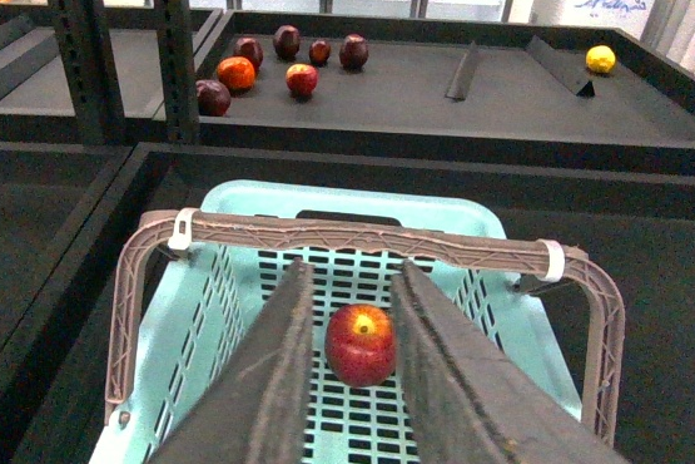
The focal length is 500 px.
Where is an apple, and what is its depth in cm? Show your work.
Pixel: (361, 344)
Endpoints: (360, 304), (360, 388)
Span in pixels = 388 - 304 = 84 px
True span: about 7.6 cm
Depth = focal length * true span / span in pixels = 500 * 7.6 / 84 = 45.2 cm
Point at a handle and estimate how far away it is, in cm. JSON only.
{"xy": [367, 233], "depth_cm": 28.1}
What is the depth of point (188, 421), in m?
0.061
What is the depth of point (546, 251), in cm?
27.2
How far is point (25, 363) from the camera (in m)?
0.476
